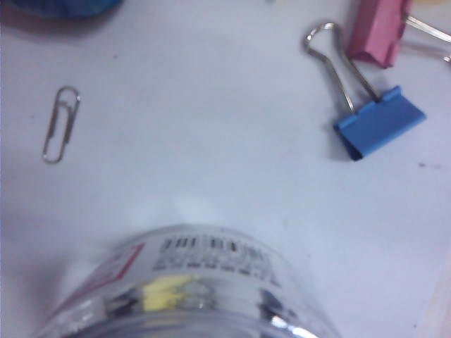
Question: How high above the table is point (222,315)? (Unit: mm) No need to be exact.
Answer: 48 mm

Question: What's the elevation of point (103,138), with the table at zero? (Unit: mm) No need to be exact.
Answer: 0 mm

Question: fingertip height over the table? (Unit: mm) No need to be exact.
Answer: 27 mm

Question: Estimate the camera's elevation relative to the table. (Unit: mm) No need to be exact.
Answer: 118 mm

